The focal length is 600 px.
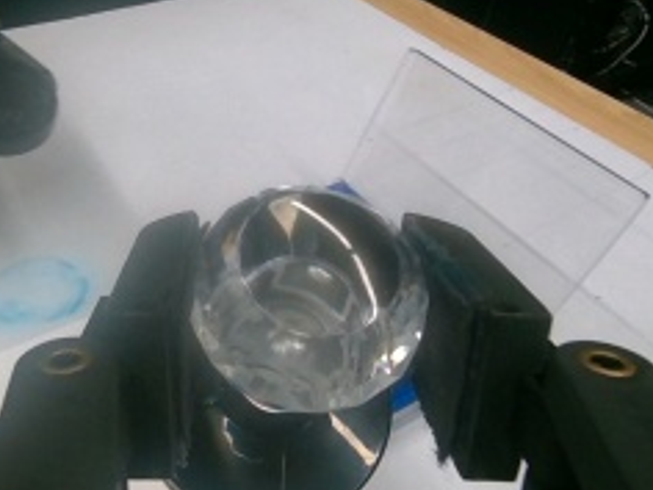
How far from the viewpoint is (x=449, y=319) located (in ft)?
0.281

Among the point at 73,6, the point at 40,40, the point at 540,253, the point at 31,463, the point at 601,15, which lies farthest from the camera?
the point at 601,15

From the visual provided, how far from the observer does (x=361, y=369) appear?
79 mm

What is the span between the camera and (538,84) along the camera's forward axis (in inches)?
21.55

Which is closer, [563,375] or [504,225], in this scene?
[563,375]

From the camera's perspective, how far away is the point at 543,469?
2.95 inches

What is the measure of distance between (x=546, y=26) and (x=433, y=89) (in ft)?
4.666

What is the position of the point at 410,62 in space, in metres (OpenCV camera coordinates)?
(0.043, -0.095, 0.319)

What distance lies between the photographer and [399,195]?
33.4 cm

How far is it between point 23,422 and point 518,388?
0.195 feet

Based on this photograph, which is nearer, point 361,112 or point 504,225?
point 504,225

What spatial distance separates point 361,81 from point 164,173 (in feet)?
0.624

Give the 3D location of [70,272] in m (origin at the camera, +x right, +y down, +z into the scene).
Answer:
(-0.132, 0.014, 0.297)

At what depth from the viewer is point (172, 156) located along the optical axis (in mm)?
379

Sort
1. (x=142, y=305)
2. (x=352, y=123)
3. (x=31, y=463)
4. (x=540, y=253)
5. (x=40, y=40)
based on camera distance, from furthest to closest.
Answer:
(x=40, y=40) > (x=352, y=123) > (x=540, y=253) > (x=142, y=305) > (x=31, y=463)

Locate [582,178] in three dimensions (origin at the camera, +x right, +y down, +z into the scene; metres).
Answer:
(0.107, -0.028, 0.269)

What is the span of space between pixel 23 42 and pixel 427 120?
348 mm

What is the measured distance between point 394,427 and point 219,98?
0.279m

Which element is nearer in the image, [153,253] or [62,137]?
[153,253]

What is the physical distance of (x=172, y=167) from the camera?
37.2 cm

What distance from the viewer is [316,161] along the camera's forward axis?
1.294 ft

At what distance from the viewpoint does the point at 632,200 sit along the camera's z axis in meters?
0.256

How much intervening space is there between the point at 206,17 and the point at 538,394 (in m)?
0.524
